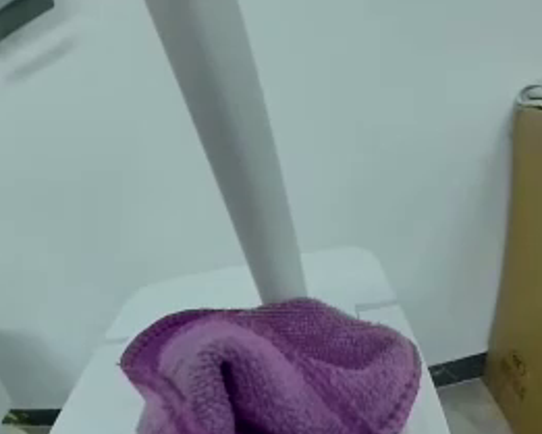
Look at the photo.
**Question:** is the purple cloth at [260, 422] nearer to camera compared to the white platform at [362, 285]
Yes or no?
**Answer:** yes

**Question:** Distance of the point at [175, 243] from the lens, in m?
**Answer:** Roughly 0.515 metres from the viewpoint.

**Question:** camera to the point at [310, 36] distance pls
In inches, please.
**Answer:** Roughly 17.0 inches from the viewpoint.

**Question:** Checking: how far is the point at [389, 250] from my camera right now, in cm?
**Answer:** It's roughly 53.7 centimetres from the lens.

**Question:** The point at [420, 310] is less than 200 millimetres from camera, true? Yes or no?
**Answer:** no

